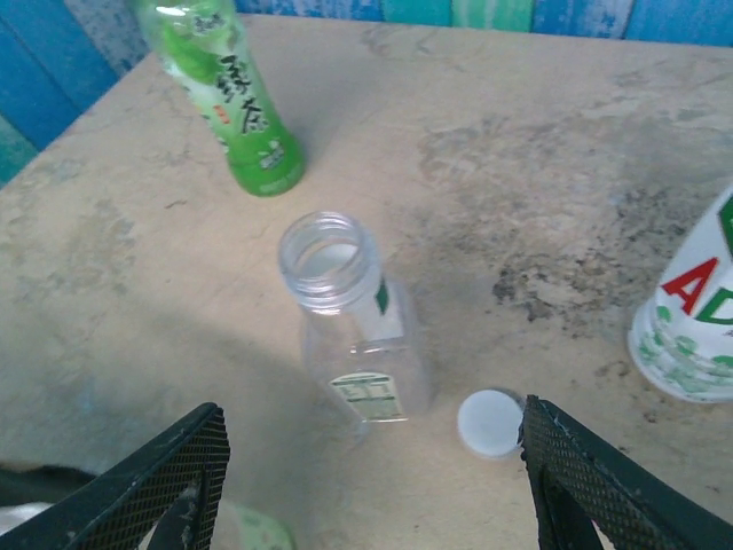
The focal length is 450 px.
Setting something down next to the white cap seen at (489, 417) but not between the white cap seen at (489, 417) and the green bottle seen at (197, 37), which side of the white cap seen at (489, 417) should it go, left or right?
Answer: right
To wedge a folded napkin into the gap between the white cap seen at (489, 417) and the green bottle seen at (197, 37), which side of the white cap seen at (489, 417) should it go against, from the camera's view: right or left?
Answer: left
